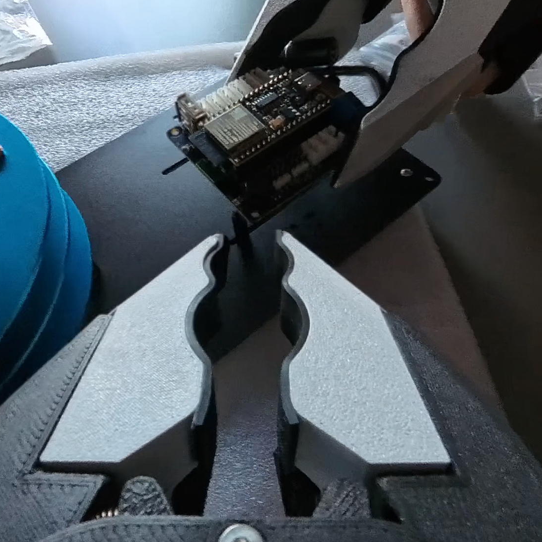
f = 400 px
Does the surface at <284, 427> or the black base plate @ <138, 199> sit farther from the camera? Answer: the black base plate @ <138, 199>
Report the point-to-point distance between the surface at <366, 528> and the board @ <262, 127>. Answer: 13.0 centimetres
Please report the distance between the lens and the surface at <427, 287>. Answer: 17.7 centimetres
